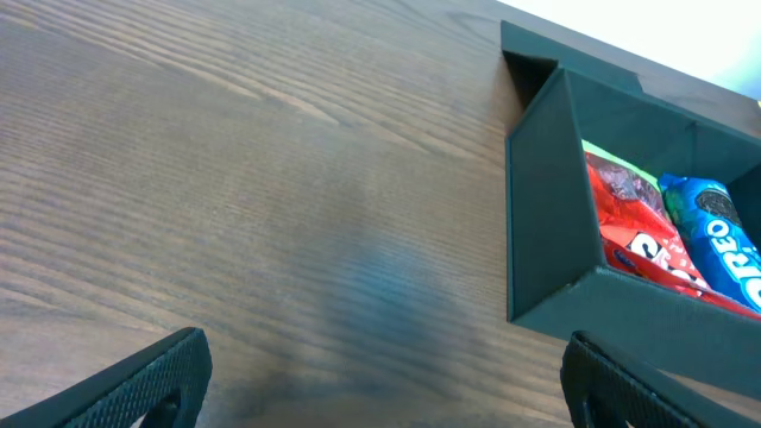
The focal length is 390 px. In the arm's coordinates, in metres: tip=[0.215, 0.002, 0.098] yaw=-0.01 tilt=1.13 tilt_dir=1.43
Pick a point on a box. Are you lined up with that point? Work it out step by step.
Box: at (572, 295)
Spot straight below the gripper: (314, 423)
Gap right in the image: about 0.120 m
Gap up in the image: about 0.058 m
Image right, in the arm's axes = (cos(yaw), sin(yaw)) = (cos(-0.01), sin(-0.01)) = (1.000, -0.010)
Image up, in the arm's axes = (-sin(yaw), cos(yaw)) = (0.010, 1.000)
Move = gap right * image right + gap up * image up = 0.120 * (1.000, -0.010) + 0.058 * (0.010, 1.000) = (0.121, 0.057) m
Target = tip + move = (0.215, 0.002) + (0.121, 0.057) = (0.336, 0.059) m
Length of the move = sqrt(0.121^2 + 0.057^2) = 0.134 m
Lined up (within 0.02 m)? 0.134 >= 0.02, so no
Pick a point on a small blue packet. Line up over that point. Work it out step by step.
Small blue packet: at (722, 251)
Spot straight below the gripper: (314, 423)
Gap right in the image: about 0.274 m
Gap up in the image: about 0.118 m
Image right, in the arm's axes = (cos(yaw), sin(yaw)) = (cos(-0.01), sin(-0.01)) = (1.000, -0.010)
Image up, in the arm's axes = (-sin(yaw), cos(yaw)) = (0.010, 1.000)
Move = gap right * image right + gap up * image up = 0.274 * (1.000, -0.010) + 0.118 * (0.010, 1.000) = (0.275, 0.115) m
Target = tip + move = (0.215, 0.002) + (0.275, 0.115) = (0.490, 0.117) m
Length of the move = sqrt(0.275^2 + 0.115^2) = 0.298 m
Lined up to begin with (within 0.02 m)? 0.298 >= 0.02, so no
